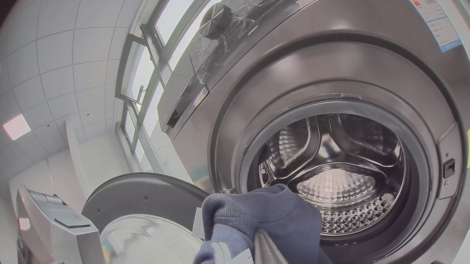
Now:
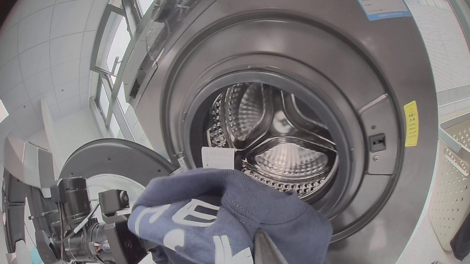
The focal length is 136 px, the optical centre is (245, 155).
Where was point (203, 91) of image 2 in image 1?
[275, 121]
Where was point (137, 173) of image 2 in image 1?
[180, 214]
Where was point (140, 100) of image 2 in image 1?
[181, 129]
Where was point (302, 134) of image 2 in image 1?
[349, 158]
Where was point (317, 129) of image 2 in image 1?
[366, 153]
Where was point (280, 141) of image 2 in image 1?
[326, 168]
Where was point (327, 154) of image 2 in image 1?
[374, 177]
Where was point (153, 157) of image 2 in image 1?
[197, 195]
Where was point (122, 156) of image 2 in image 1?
[162, 193]
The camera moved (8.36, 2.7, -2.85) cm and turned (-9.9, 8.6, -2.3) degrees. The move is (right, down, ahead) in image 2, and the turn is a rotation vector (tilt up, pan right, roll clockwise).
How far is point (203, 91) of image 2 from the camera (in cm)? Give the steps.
Same point in image 1: (275, 121)
Lens distortion: too large to triangulate
Depth by eye ≈ 20.0 cm
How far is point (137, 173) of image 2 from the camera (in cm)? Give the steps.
Same point in image 1: (180, 214)
Lens distortion: too large to triangulate
Depth by eye ≈ 26.5 cm
